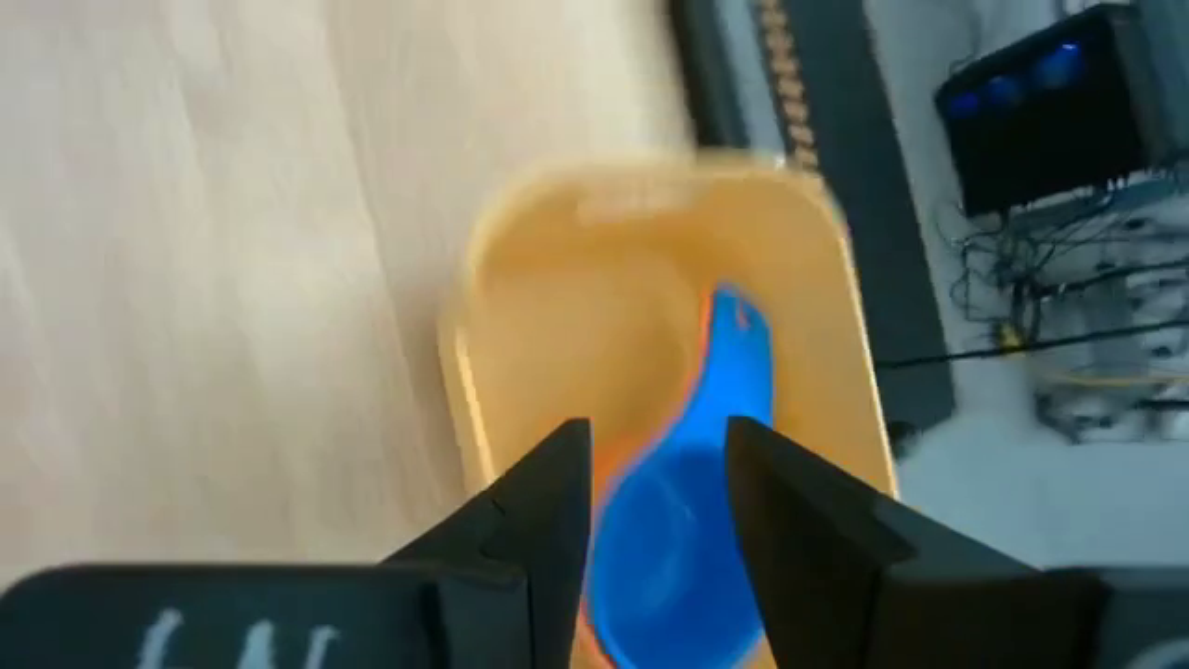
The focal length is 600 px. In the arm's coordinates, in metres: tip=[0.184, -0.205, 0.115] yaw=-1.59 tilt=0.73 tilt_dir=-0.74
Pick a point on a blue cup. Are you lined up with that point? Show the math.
Blue cup: pixel (732, 372)
Spot straight below the gripper: (449, 439)
Gap right in the picture ≈ 0.081 m
Gap up in the picture ≈ 0.024 m
Picture right, in the arm's axes = (cos(yaw), sin(yaw)) = (cos(-1.59), sin(-1.59)) = (-0.019, -1.000)
Picture up, in the arm's axes = (-sin(yaw), cos(yaw)) = (1.000, -0.019)
Move = gap right × picture right + gap up × picture up = 0.081 × (-0.019, -1.000) + 0.024 × (1.000, -0.019) = (0.022, -0.081) m
Target = tip + move = (0.184, -0.205) + (0.022, -0.081) = (0.206, -0.286) m
Distance to move = √(0.022² + (-0.081)²) = 0.084 m
Lined up (within 0.02 m)? 0.084 ≥ 0.02, so no
